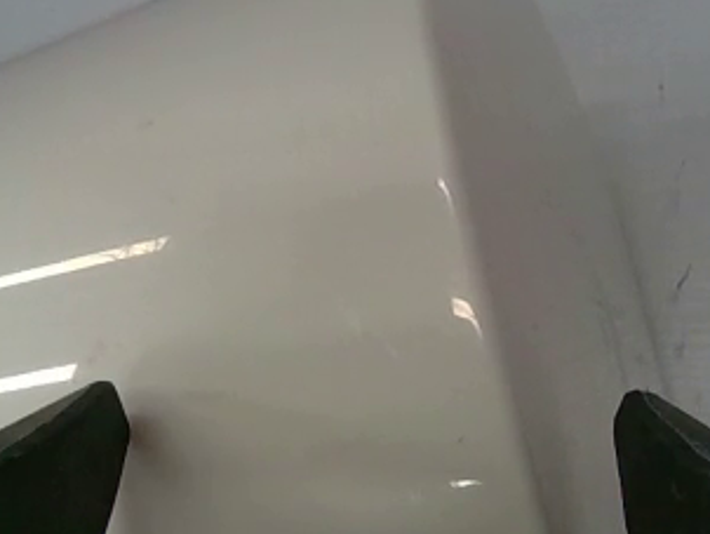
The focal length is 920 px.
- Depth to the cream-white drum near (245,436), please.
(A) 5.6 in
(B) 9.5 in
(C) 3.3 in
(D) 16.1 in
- A
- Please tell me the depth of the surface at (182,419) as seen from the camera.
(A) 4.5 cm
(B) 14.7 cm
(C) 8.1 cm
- B
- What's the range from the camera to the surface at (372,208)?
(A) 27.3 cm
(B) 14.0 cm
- B
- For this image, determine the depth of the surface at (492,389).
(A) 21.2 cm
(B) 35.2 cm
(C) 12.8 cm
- C
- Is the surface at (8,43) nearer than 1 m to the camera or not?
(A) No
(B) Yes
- B
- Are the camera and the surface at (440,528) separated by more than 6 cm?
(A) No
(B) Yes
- B
